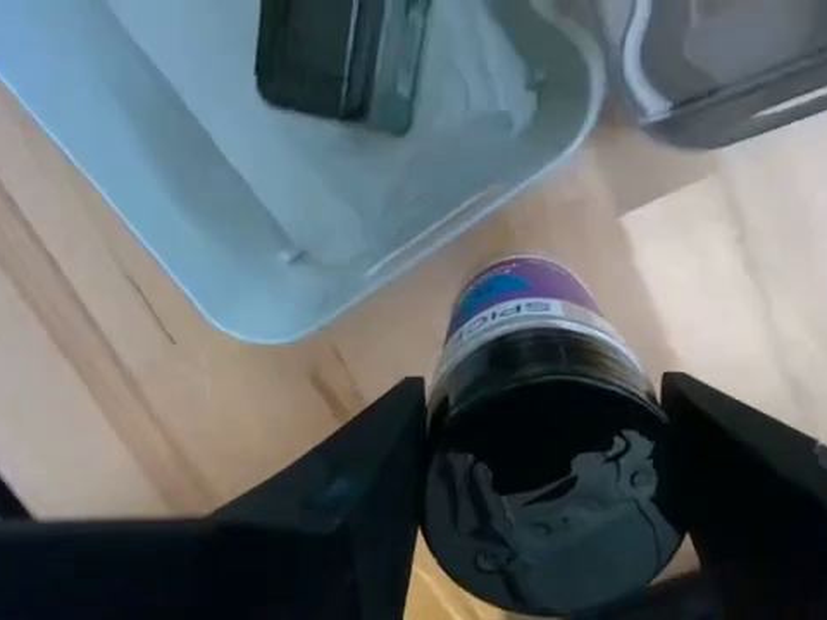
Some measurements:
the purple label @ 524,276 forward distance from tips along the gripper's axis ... 0.03 meters
